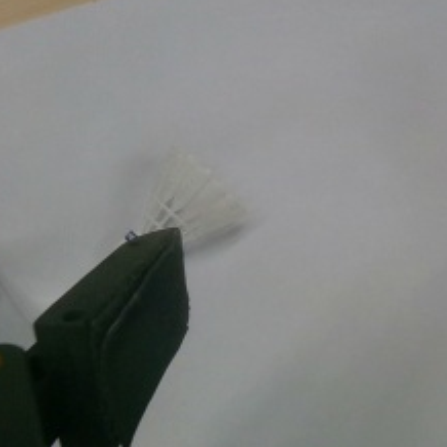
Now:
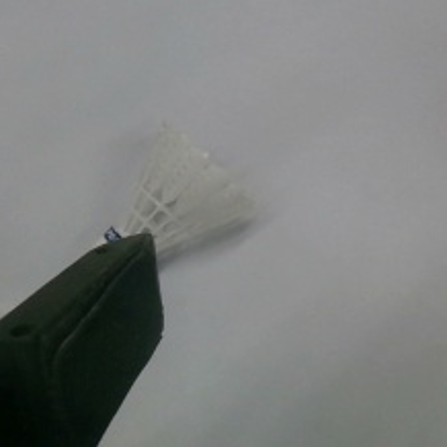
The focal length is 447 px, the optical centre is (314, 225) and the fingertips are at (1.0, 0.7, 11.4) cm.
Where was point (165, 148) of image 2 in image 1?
[174, 167]
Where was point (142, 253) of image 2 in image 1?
[172, 246]
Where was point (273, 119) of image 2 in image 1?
[258, 139]
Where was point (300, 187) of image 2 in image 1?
[283, 196]
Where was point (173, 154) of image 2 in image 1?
[181, 171]
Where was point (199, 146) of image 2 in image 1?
[202, 164]
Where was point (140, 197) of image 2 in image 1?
[155, 206]
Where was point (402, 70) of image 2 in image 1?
[366, 95]
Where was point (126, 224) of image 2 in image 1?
[143, 228]
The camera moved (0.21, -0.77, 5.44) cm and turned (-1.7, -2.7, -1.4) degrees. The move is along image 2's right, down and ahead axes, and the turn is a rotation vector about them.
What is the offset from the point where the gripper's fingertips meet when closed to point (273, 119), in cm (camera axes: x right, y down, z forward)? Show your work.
In image 1: (258, 139)
Lens distortion: small
Without the rotation = (258, 139) rotated by (1.7, 2.7, 1.4) degrees = (281, 125)
Parallax in x = 281 - 273 = 8 px, too small to triangulate
Estimated depth ≈ 28.5 cm
Right of the camera = (x - centre x) * depth / focal length = (273 - 314) * 28.5 / 447 = -2.6 cm
Down from the camera = (y - centre y) * depth / focal length = (119 - 225) * 28.5 / 447 = -6.8 cm
From the fingertips = (right, down, depth) - fingertips = (-2.6, -6.8, 28.5) - (1.0, 0.7, 11.4) = (-3.6, -7.5, 17.1) cm
Between the fingers? no
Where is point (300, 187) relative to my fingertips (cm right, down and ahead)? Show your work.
In image 1: (283, 196)
Lens distortion: small
Without the rotation = (283, 196) rotated by (1.7, 2.7, 1.4) degrees = (305, 182)
Parallax in x = 305 - 300 = 5 px, too small to triangulate
Estimated depth ≈ 27.4 cm
Right of the camera = (x - centre x) * depth / focal length = (300 - 314) * 27.4 / 447 = -0.9 cm
Down from the camera = (y - centre y) * depth / focal length = (187 - 225) * 27.4 / 447 = -2.3 cm
From the fingertips = (right, down, depth) - fingertips = (-0.9, -2.3, 27.4) - (1.0, 0.7, 11.4) = (-1.9, -3.0, 16.0) cm
Between the fingers? no
